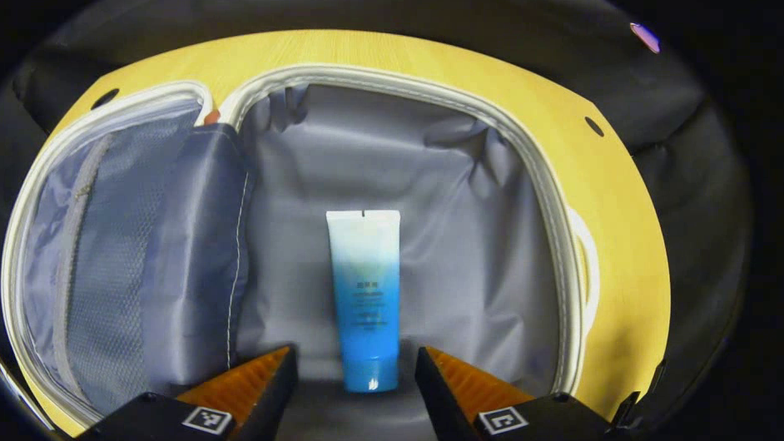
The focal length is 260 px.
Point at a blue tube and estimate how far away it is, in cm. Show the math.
Pixel: (364, 300)
Opposite edges: (334, 301), (400, 301)
Span in the image = 400 - 334 = 66 px
Actual span: about 3.8 cm
Depth = focal length * actual span / span in the image = 260 * 3.8 / 66 = 15.0 cm
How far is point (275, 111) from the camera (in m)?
0.154
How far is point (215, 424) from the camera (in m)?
0.054
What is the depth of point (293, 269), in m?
0.157
